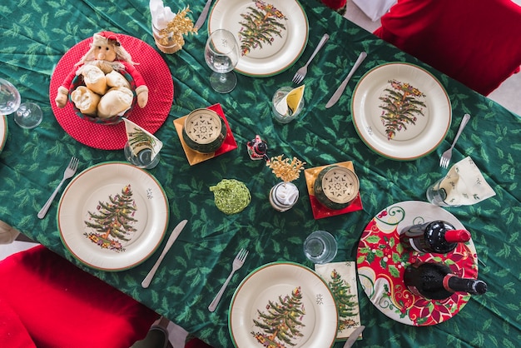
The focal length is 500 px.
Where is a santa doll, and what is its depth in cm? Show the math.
Location: (106, 63)
Edge pixels: (65, 78), (136, 63)
Apparent size = √((136 - 65)² + (78 - 63)²) = 73 px
True size ≈ 16.2 cm
Distance from the camera = focal length · true size / apparent size = 500 · 16.2 / 73 = 111.0 cm
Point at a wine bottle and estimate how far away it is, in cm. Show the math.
Location: (439, 281)
Edge pixels: (404, 275), (486, 289)
Apparent size = √((486 - 404)² + (289 - 275)²) = 83 px
True size ≈ 18.9 cm
Distance from the camera = focal length · true size / apparent size = 500 · 18.9 / 83 = 113.9 cm
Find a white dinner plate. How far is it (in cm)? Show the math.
Location: (112, 214)
Edge pixels: (62, 239), (164, 192)
Apparent size = √((164 - 62)² + (239 - 192)²) = 112 px
True size ≈ 25.7 cm
Distance from the camera = focal length · true size / apparent size = 500 · 25.7 / 112 = 114.7 cm
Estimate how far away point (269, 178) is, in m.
1.20
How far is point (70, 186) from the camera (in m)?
1.13
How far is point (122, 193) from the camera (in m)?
1.16
